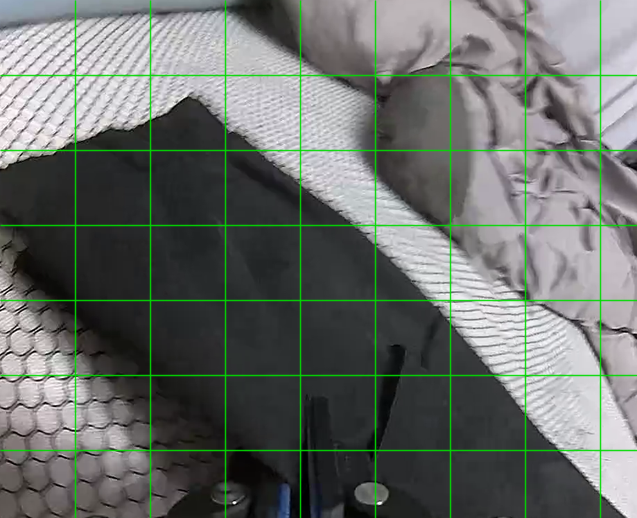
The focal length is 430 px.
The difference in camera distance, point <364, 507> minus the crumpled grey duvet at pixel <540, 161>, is -44.9 centimetres.
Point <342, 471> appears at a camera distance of 8.8 centimetres.
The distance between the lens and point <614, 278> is 52.3 centimetres.
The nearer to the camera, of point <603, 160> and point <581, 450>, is point <581, 450>.
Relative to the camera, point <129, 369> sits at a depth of 13.0 centimetres.
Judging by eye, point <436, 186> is 38.8 centimetres from the camera.
